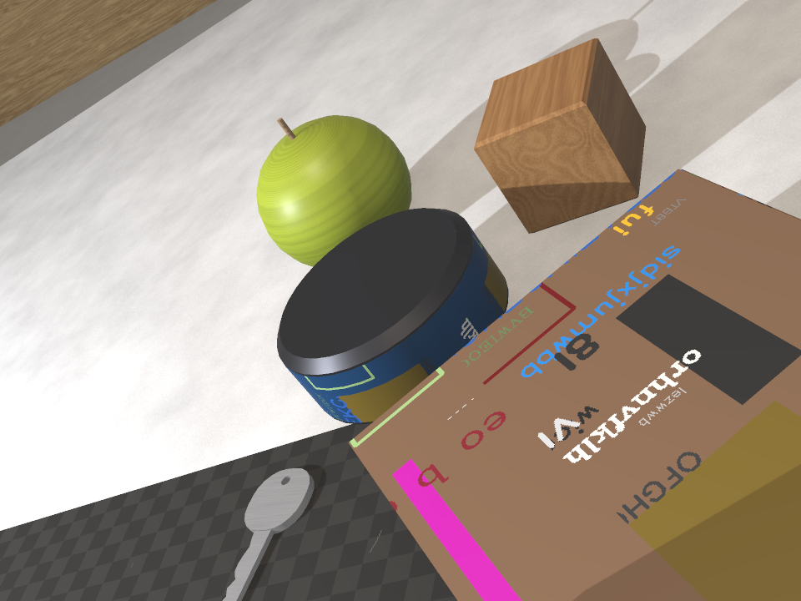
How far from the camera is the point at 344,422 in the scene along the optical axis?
414mm

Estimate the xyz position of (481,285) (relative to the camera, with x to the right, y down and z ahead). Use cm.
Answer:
(2.8, -0.5, 38.8)

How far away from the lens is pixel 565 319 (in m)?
0.332

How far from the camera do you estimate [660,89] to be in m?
0.463

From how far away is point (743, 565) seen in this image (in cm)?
23.5

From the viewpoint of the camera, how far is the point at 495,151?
1.354 ft

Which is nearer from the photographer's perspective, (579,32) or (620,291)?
(620,291)

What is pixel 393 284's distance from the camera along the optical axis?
1.288 feet

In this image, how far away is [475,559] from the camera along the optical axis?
0.280 metres

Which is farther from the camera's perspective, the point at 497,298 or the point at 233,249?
the point at 233,249

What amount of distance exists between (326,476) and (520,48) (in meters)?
0.276

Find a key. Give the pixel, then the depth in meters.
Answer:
[269,520], 0.388 meters

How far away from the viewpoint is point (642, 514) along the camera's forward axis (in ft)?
0.856

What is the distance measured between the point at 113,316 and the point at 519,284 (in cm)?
28.2

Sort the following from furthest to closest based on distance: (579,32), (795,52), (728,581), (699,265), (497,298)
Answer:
(579,32)
(795,52)
(497,298)
(699,265)
(728,581)

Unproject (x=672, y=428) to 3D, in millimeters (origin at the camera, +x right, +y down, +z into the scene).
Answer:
(67, 32, 276)

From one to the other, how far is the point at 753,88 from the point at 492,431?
196 mm

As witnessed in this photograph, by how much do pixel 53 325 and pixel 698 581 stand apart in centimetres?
49.5
